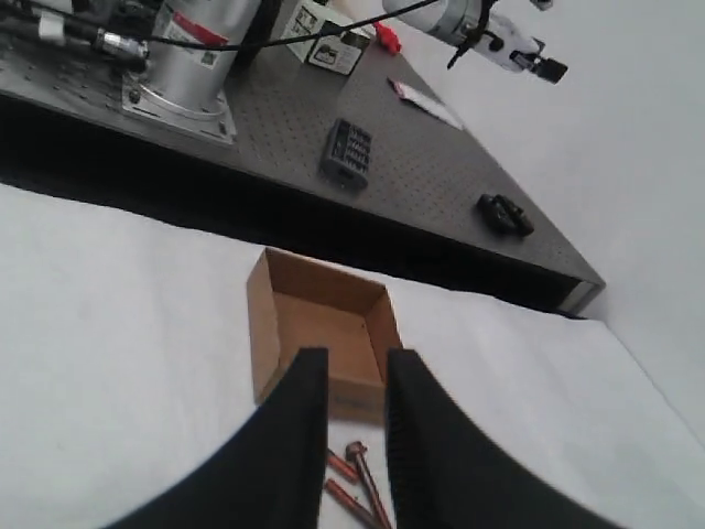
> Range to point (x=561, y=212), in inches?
45.9in.
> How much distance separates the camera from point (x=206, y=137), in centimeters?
65.5cm.
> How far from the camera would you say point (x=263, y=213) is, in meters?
0.696m.
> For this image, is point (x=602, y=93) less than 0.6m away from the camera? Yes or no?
No.
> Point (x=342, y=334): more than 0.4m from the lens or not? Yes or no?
Yes.
